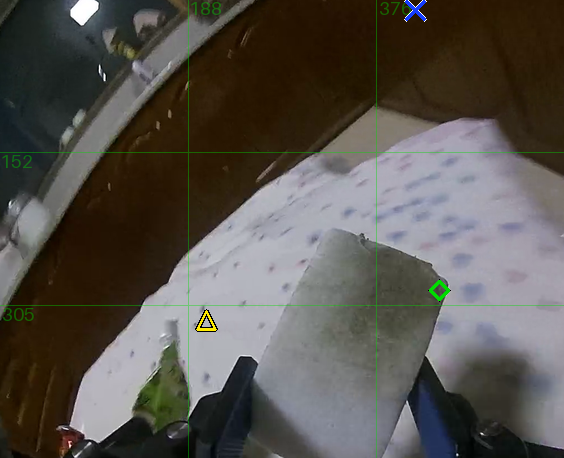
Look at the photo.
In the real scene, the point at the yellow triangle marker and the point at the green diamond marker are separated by 0.308 m, point to point.
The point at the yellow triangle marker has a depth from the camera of 0.366 m.
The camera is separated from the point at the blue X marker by 0.658 m.
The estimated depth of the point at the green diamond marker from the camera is 0.103 m.
